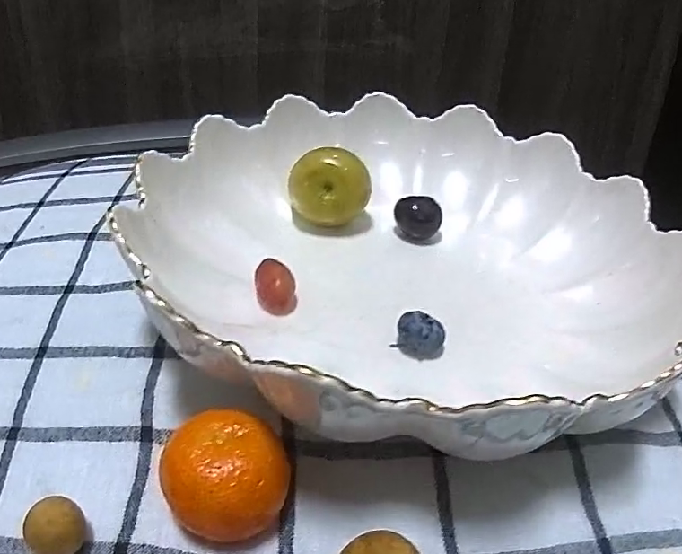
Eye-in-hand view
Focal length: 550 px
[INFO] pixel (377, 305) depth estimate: 0.280 metres
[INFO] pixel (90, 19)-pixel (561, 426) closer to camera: pixel (561, 426)
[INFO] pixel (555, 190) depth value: 0.334 metres
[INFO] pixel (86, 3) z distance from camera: 0.556 metres
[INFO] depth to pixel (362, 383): 0.228 metres
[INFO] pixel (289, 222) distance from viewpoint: 0.336 metres
